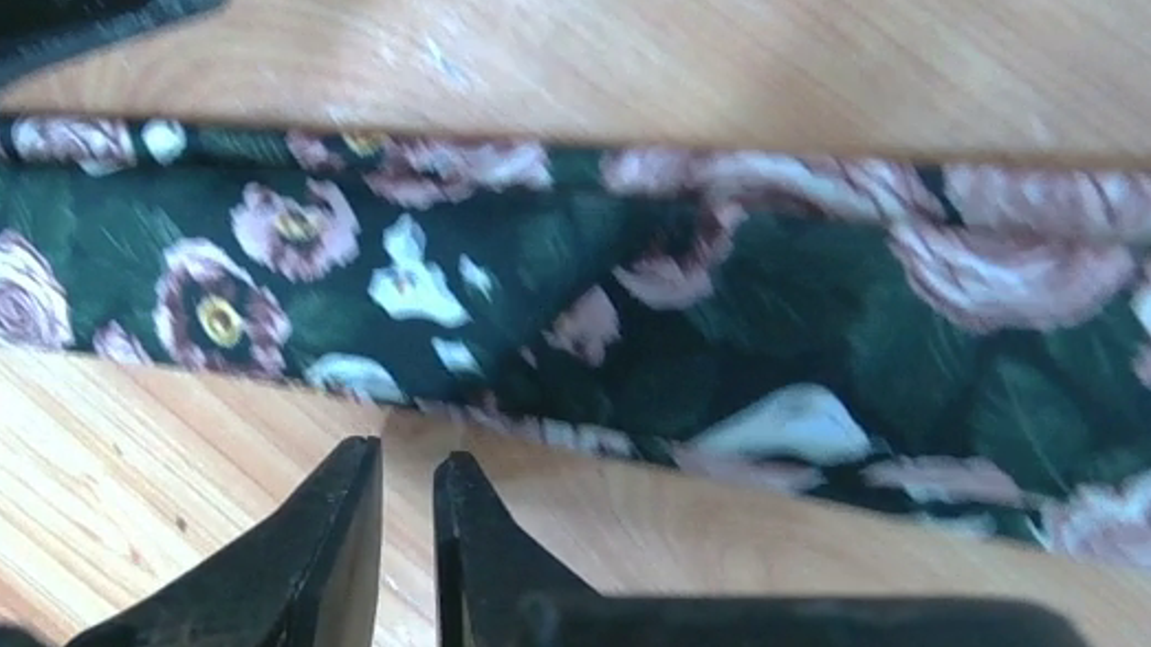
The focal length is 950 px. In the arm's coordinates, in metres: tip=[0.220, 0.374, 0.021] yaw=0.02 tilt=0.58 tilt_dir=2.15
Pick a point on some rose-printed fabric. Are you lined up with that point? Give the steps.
Rose-printed fabric: pixel (1050, 362)
Going straight down, the gripper lands at: (415, 446)
Offset right in the picture ≈ 0.082 m
Offset up in the picture ≈ 0.031 m
Picture right, in the arm's axes = (cos(yaw), sin(yaw)) = (cos(0.02), sin(0.02)) = (1.000, 0.020)
Picture up, in the arm's axes = (-sin(yaw), cos(yaw)) = (-0.020, 1.000)
Move = offset right × picture right + offset up × picture up = 0.082 × (1.000, 0.020) + 0.031 × (-0.020, 1.000) = (0.081, 0.033) m
New position = tip + move = (0.220, 0.374) + (0.081, 0.033) = (0.301, 0.407) m
Distance to move = √(0.081² + 0.033²) = 0.087 m
Lined up (within 0.02 m)? 0.087 ≥ 0.02, so no
